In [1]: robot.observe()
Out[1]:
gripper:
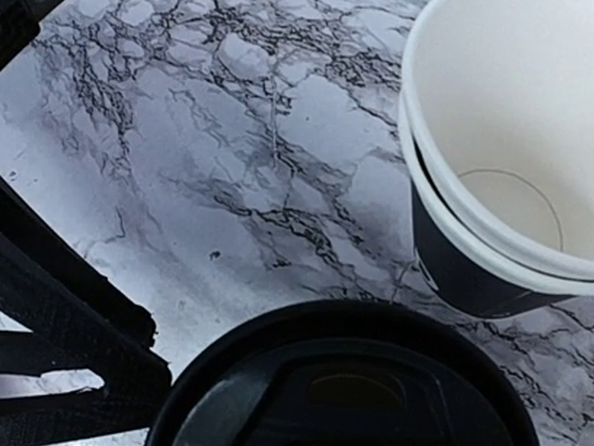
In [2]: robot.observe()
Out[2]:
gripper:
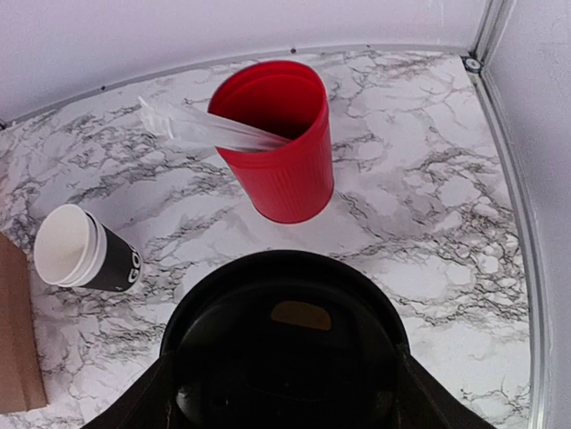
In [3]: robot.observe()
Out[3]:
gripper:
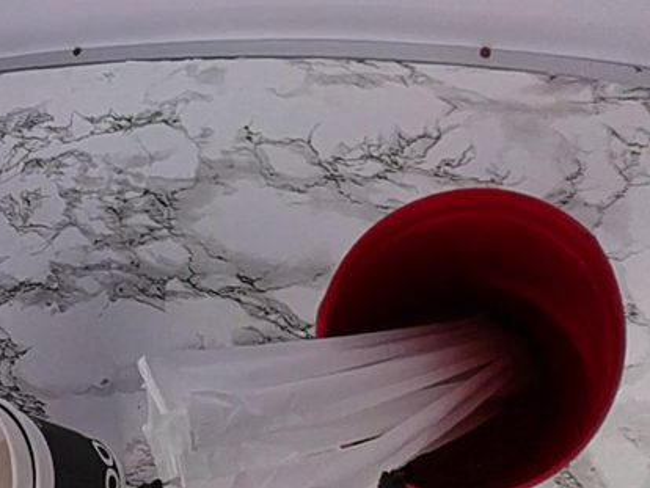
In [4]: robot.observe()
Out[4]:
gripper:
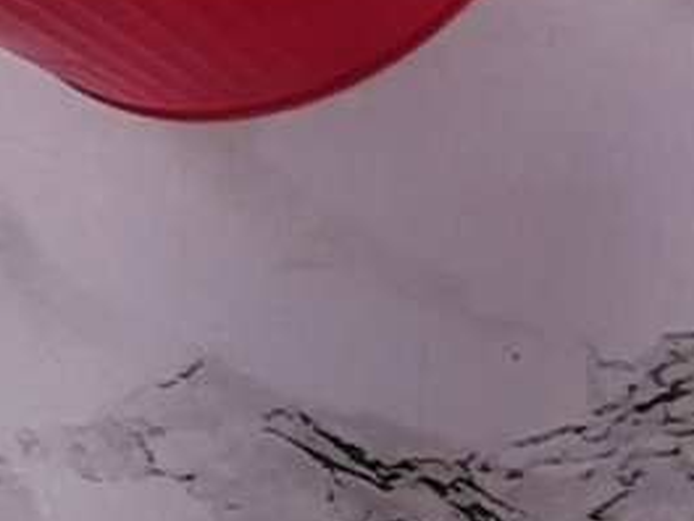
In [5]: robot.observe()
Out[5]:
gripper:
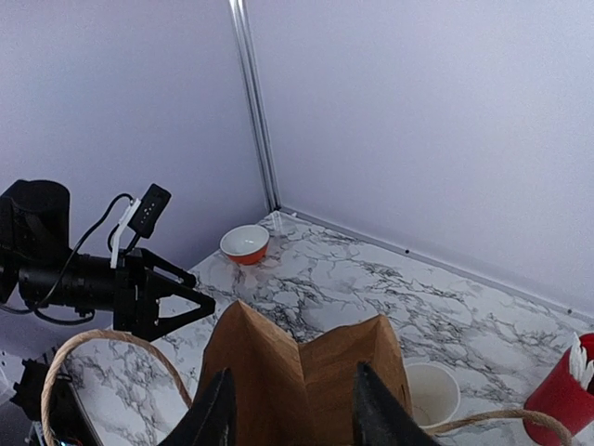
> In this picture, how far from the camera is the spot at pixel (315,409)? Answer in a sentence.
From the look of it, the spot at pixel (315,409) is 9.4 inches from the camera.
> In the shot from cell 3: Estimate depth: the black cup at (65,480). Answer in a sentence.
The camera sees the black cup at (65,480) at a depth of 9.4 inches.
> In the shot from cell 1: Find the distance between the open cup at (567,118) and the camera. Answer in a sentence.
The open cup at (567,118) has a depth from the camera of 6.0 inches.
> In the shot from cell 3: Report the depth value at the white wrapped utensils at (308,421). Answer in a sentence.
The range from the camera to the white wrapped utensils at (308,421) is 5.4 inches.
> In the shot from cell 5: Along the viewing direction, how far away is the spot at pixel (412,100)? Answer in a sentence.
The camera's distance to the spot at pixel (412,100) comes out to 21.7 inches.
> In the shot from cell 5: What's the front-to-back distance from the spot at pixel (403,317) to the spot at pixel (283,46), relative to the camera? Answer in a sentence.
Depth-wise, the spot at pixel (283,46) exceeds the spot at pixel (403,317) by 5.5 inches.
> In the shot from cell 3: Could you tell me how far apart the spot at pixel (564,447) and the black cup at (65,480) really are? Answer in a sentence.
The Euclidean distance from the spot at pixel (564,447) to the black cup at (65,480) measures 9.2 inches.
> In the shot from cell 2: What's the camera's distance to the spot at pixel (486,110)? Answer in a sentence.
The distance between the lens and the spot at pixel (486,110) is 15.6 inches.
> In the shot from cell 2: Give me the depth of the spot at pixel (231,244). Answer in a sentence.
The spot at pixel (231,244) is at a depth of 14.6 inches.
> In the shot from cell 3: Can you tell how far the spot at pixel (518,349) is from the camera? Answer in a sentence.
Looking through the camera, the spot at pixel (518,349) is about 10.4 inches away.
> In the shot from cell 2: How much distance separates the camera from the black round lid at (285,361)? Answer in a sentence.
Along the camera's viewing axis, the black round lid at (285,361) is 3.4 inches out.
